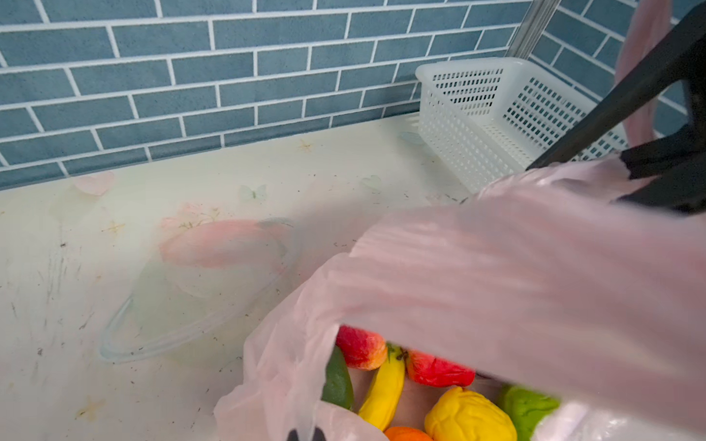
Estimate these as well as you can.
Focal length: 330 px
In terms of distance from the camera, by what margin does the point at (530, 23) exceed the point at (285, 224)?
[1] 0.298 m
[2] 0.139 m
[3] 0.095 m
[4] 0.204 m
[1]
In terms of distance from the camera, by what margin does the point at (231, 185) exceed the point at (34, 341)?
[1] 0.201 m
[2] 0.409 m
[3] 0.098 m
[1]
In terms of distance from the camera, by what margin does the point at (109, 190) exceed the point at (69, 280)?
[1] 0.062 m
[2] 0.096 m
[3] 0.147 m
[2]
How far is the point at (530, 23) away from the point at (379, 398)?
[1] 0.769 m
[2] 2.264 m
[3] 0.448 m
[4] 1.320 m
[1]
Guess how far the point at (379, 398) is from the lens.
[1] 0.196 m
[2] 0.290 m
[2]
